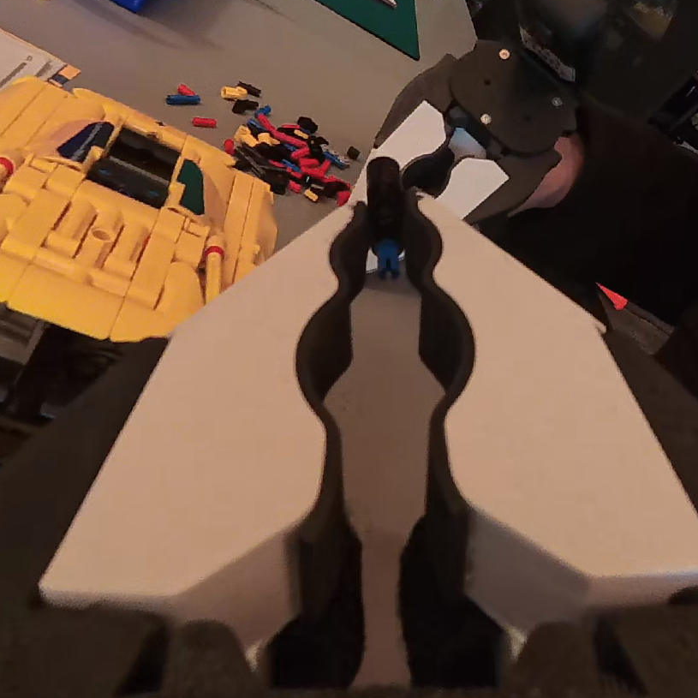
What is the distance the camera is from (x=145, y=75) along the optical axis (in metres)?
0.412

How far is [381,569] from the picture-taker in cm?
25.6

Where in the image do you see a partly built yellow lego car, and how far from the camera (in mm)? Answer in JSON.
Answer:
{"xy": [73, 238], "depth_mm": 192}

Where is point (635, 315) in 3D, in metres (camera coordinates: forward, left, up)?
(0.496, -0.214, 0.029)

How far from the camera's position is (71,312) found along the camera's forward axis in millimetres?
176

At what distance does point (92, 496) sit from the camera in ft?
0.253

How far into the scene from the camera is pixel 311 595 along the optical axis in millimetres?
78

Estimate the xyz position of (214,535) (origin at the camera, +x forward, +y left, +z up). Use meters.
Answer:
(0.072, 0.013, -0.018)

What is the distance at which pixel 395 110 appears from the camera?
14.43 inches

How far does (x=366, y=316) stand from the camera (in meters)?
0.356

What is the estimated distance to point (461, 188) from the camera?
36.0cm
